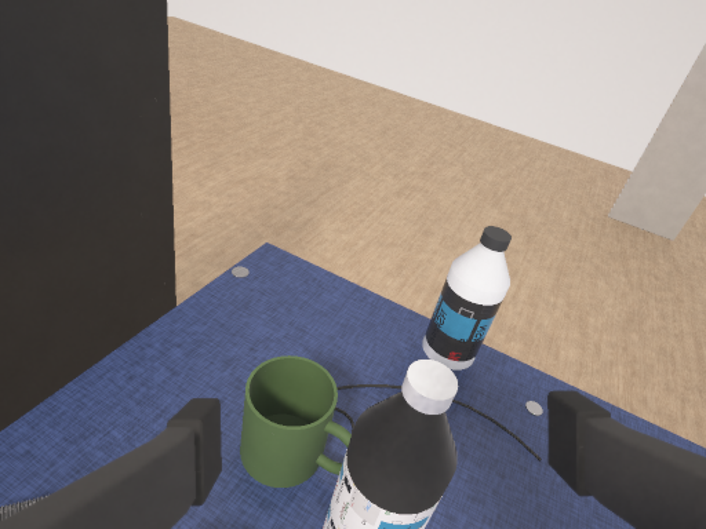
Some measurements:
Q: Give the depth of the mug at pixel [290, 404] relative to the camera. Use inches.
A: 18.9 in.
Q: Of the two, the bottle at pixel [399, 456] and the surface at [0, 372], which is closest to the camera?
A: The bottle at pixel [399, 456].
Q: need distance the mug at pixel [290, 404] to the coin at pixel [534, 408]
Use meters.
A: 0.283 m.
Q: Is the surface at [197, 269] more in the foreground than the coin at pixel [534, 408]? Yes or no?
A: No.
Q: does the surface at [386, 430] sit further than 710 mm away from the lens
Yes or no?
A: No.
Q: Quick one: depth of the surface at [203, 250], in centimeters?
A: 220.6 cm.
